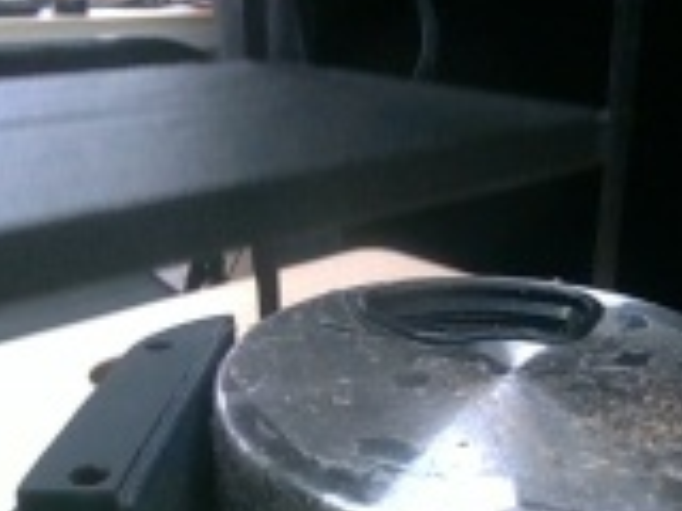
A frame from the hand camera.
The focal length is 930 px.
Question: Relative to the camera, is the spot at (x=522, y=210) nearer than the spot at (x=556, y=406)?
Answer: nope

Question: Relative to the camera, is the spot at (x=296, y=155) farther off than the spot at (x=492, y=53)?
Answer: nope

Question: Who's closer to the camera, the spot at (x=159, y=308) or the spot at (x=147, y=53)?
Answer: spot at (x=159, y=308)

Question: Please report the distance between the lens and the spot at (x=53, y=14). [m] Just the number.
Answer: 1.743

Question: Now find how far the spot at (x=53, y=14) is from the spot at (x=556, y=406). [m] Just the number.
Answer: 1.801

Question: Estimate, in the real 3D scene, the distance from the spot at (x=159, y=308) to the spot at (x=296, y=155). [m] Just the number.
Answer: 0.453

